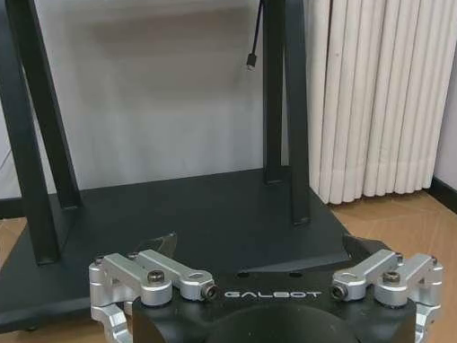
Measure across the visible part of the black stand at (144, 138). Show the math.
Physical size ≈ 55.7 cm
Endpoints: (9, 138), (306, 138)
Apparent size = 306 - 9 = 297 px
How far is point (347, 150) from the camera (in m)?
0.920
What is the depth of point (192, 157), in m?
1.015
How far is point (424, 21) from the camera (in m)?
0.827
